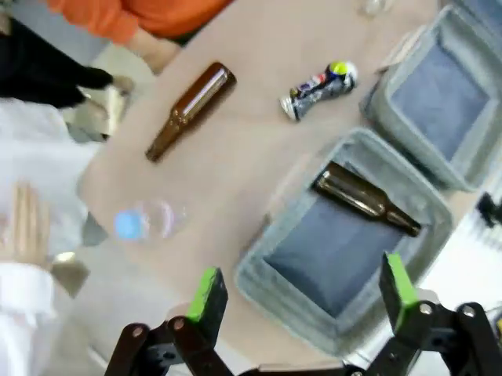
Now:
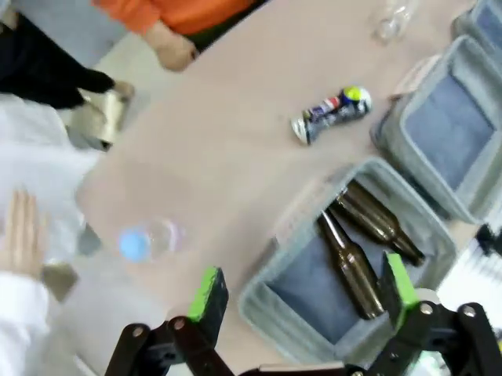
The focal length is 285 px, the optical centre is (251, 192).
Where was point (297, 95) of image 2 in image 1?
[284, 74]
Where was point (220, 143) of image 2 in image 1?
[212, 125]
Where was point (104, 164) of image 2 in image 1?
[103, 154]
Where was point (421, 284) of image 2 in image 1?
[419, 255]
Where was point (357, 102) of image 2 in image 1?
[343, 76]
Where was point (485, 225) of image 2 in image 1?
[486, 196]
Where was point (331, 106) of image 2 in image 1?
[318, 81]
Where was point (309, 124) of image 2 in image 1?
[296, 100]
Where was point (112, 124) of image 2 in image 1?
[114, 117]
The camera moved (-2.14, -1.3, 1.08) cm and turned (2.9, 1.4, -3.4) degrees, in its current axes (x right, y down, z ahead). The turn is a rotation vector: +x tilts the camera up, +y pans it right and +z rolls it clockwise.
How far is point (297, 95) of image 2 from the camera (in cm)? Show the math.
Same point in image 1: (284, 74)
Lens distortion: too large to triangulate
Estimated depth ≈ 46.2 cm
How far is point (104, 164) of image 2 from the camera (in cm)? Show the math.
Same point in image 1: (103, 154)
Lens distortion: too large to triangulate
Estimated depth ≈ 47.9 cm
